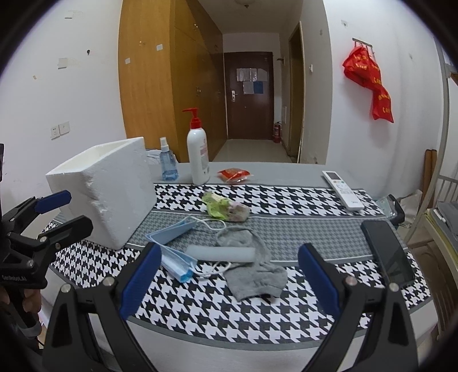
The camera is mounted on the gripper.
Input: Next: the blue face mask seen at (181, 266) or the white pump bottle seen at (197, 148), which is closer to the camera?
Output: The blue face mask
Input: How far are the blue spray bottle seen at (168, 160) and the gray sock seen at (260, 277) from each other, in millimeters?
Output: 395 mm
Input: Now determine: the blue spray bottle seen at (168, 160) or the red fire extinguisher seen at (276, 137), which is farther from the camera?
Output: The red fire extinguisher
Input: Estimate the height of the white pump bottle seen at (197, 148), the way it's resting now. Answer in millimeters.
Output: 155 mm
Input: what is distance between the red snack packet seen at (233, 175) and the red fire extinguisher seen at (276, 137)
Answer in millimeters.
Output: 3377 mm
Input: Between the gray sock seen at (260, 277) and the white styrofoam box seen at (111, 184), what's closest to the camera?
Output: The gray sock
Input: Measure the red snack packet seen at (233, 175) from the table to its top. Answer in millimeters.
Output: 29 mm
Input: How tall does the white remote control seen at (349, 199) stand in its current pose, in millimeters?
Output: 21 mm
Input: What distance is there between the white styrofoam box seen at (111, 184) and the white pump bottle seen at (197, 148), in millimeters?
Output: 226 mm
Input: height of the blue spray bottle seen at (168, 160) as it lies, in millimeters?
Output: 117 mm
